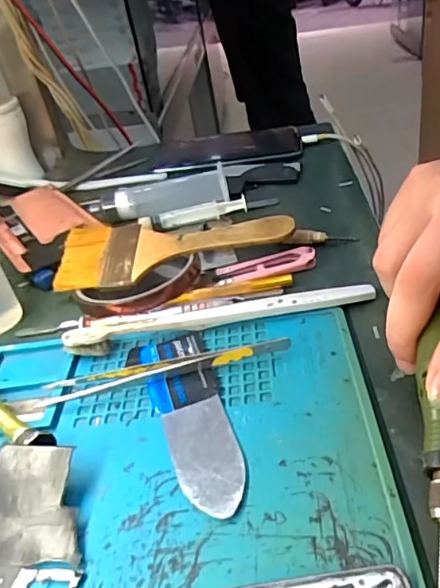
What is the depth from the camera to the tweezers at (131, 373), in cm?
27.9
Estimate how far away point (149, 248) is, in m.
0.35
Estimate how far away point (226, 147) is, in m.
0.54
